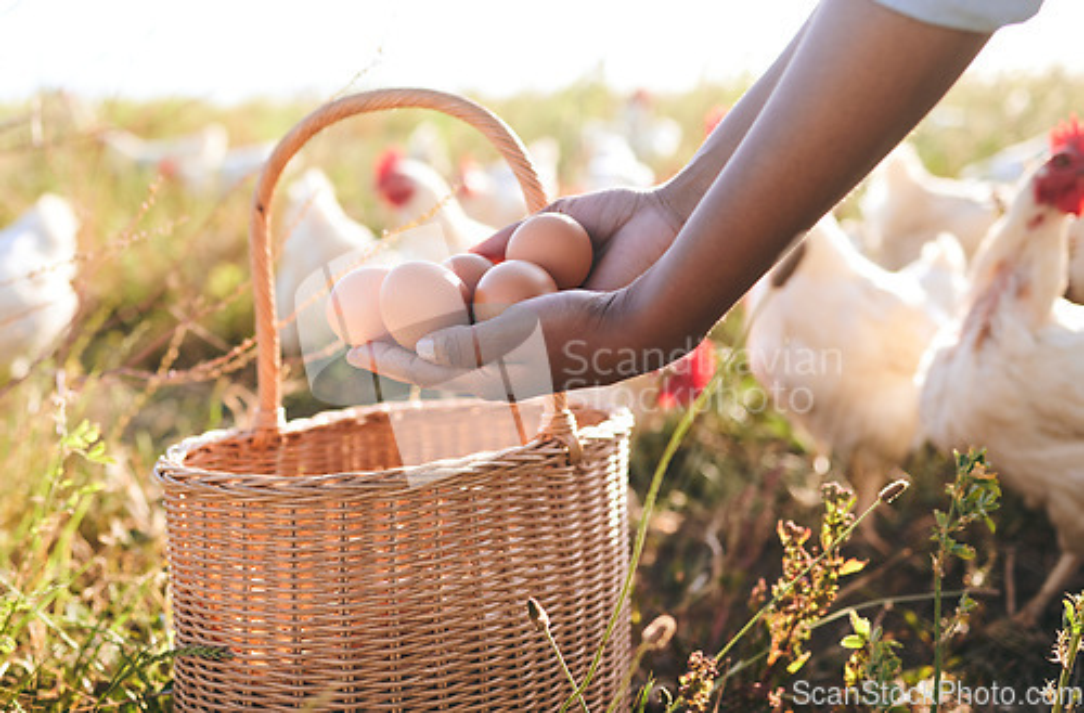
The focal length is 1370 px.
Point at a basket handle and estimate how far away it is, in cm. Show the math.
Location: (263, 222)
Edge pixels: (259, 430), (467, 100)
Size in pixels = sqrt((467 - 259)^2 + (430 - 100)^2) = 390 px
Physical size: about 23.6 cm
Depth = focal length * physical size / size in pixels = 1370 * 23.6 / 390 = 82.9 cm
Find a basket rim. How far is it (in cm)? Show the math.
Location: (376, 477)
Edge pixels: (155, 469), (631, 425)
Size in pixels = sqrt((631 - 155)^2 + (469 - 425)^2) = 478 px
Physical size: about 27.1 cm
Depth = focal length * physical size / size in pixels = 1370 * 27.1 / 478 = 77.7 cm
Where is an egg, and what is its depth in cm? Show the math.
Location: (553, 248)
Edge pixels: (517, 228), (590, 267)
Size in pixels = sqrt((590 - 517)^2 + (267 - 228)^2) = 83 px
Physical size: about 5.0 cm
Depth = focal length * physical size / size in pixels = 1370 * 5.0 / 83 = 82.5 cm
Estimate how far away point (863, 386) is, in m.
1.181
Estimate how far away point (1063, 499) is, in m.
0.996
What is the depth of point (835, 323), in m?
1.178
